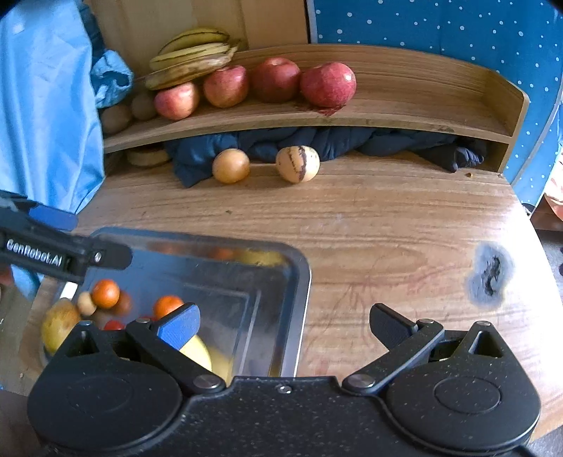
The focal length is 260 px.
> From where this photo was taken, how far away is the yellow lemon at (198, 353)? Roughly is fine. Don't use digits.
one hundred seventy millimetres
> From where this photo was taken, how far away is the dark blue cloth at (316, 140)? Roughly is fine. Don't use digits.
three hundred twenty-eight millimetres
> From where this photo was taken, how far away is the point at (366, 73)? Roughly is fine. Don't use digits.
three hundred seventeen millimetres
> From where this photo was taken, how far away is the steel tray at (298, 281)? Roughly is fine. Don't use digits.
two hundred twenty-six millimetres
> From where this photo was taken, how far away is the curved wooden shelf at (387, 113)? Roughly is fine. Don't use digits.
two hundred eighty-six millimetres
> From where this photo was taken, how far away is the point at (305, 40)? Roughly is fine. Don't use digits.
two hundred ninety-eight millimetres
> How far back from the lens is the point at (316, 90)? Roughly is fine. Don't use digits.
two hundred seventy-four millimetres
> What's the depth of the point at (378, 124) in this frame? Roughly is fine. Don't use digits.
two hundred eighty-five millimetres
